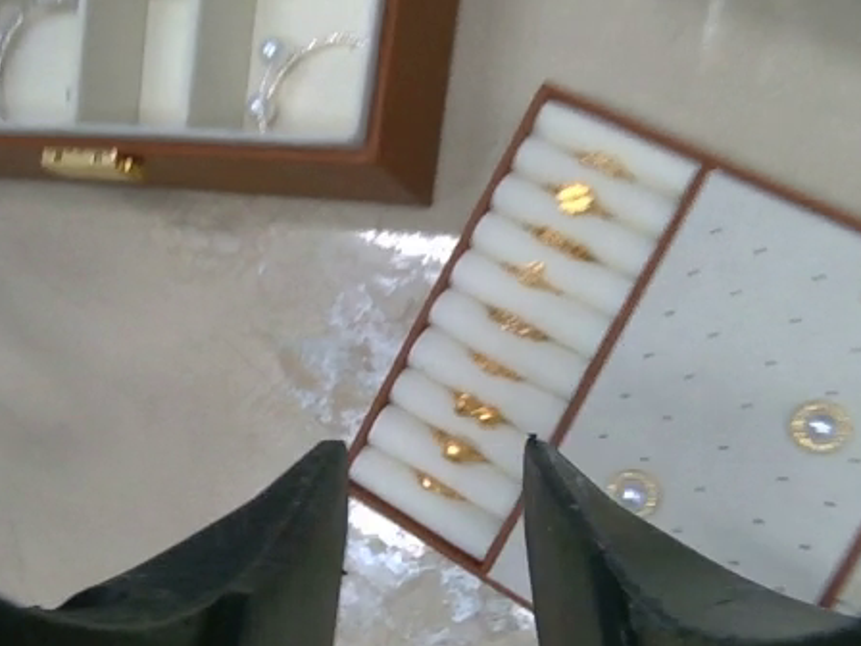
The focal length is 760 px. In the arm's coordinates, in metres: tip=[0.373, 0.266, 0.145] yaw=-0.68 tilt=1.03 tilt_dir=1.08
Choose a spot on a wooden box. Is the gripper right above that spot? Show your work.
Wooden box: at (131, 79)
Where the gripper would land: (542, 458)
Error right in the picture ≈ -0.170 m
Error up in the picture ≈ 0.159 m
Picture right, in the arm's axes = (cos(yaw), sin(yaw)) = (cos(-0.68), sin(-0.68)) = (0.778, -0.629)
Picture up, in the arm's axes = (-sin(yaw), cos(yaw)) = (0.629, 0.778)
Move = error right × picture right + error up × picture up = -0.170 × (0.778, -0.629) + 0.159 × (0.629, 0.778) = (-0.032, 0.231) m
Goal = tip + move = (0.373, 0.266) + (-0.032, 0.231) = (0.341, 0.497) m
Distance to move = √((-0.032)² + 0.231²) = 0.233 m
Lined up (within 0.02 m)? 0.233 ≥ 0.02, so no
